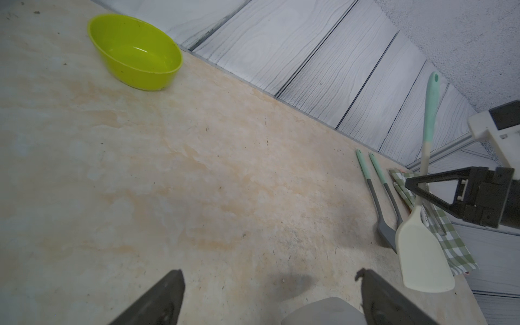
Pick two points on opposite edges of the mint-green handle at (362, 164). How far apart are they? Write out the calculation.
True size: about 10.0 cm
Opposite edges: (356, 149), (368, 179)
Size in the image = sqrt((368 - 356)^2 + (179 - 149)^2) = 32 px
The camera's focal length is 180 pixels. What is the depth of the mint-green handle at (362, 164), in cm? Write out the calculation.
Distance from the camera = focal length * true size / size in the image = 180 * 10.0 / 32 = 56.2 cm
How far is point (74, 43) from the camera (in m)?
0.27
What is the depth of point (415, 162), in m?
0.74
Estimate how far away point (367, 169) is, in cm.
54.2
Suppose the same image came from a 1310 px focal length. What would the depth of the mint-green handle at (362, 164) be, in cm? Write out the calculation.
Distance from the camera = focal length * true size / size in the image = 1310 * 10.0 / 32 = 409.4 cm
